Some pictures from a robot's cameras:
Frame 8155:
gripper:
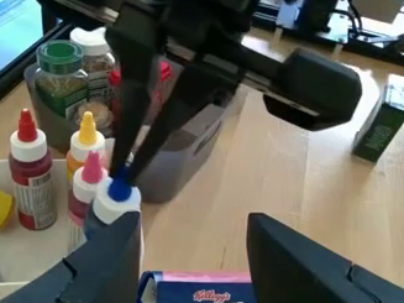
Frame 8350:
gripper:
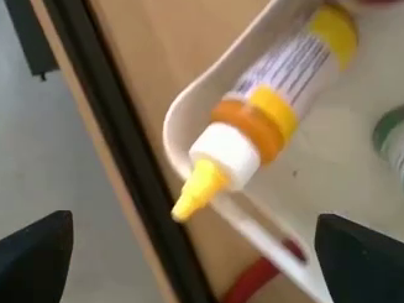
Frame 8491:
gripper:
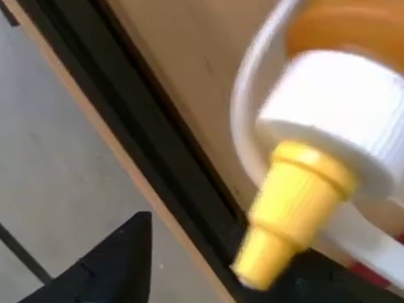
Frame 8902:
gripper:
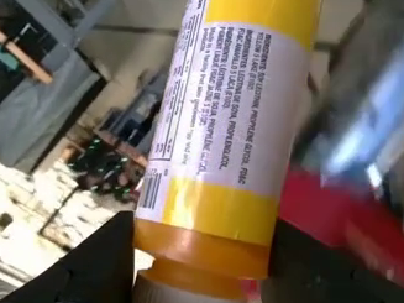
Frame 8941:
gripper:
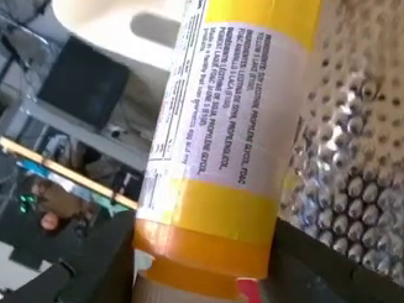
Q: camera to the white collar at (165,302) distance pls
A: 82 millimeters.
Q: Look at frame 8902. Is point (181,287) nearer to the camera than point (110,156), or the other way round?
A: Point (181,287).
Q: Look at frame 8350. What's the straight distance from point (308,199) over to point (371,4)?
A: 124 millimeters.
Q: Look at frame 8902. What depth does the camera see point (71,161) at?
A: 3513 millimeters.
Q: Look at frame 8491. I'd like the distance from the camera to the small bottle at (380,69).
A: 65 millimeters.
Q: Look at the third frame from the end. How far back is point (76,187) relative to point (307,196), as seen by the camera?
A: 1180 millimeters.
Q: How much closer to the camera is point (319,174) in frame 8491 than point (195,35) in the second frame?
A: 164 millimeters.
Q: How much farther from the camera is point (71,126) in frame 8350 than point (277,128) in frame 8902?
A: 1070 millimeters.
